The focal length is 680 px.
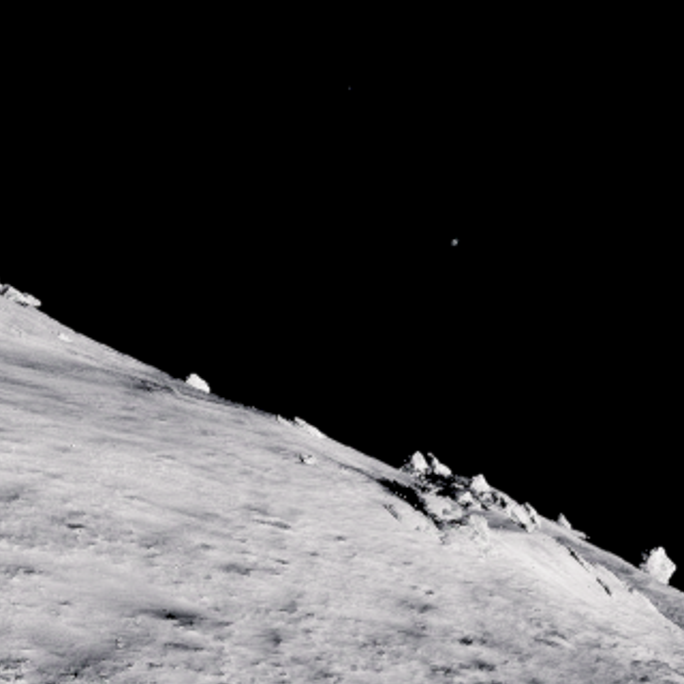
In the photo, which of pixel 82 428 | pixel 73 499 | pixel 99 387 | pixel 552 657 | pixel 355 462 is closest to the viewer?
pixel 73 499

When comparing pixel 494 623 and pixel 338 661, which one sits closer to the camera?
pixel 338 661

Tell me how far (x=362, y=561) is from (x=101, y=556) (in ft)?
19.5

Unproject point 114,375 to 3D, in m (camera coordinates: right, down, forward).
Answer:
(-7.60, 1.25, 22.93)

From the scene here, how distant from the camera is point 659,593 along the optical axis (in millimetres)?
36586

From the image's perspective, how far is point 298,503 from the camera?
14.7 m

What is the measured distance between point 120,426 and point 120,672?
9.79m

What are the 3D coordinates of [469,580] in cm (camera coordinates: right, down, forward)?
(282, 535, 1470)

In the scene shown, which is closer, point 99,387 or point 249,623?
point 249,623

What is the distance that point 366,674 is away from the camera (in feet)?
26.3

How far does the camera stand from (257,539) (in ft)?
38.1

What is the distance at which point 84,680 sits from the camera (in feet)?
18.2

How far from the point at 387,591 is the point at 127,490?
192 inches

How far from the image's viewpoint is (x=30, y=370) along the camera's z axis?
17.9m

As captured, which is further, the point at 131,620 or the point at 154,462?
the point at 154,462

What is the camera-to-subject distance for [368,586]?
1170 cm

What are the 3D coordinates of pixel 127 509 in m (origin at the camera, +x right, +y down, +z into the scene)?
(-3.33, 2.66, 10.46)

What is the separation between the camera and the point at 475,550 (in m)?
16.9

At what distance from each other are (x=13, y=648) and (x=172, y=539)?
14.5ft

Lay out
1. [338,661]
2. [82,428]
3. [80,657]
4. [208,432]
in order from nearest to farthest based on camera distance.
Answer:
[80,657], [338,661], [82,428], [208,432]

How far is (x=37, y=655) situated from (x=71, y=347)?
70.6ft

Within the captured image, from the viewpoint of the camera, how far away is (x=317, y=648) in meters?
8.22

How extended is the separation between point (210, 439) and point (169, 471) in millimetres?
3716
